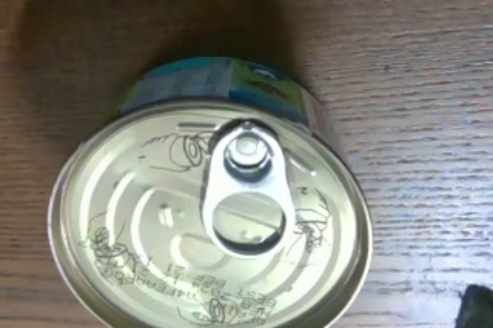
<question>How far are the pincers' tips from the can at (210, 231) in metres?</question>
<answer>0.026 m</answer>
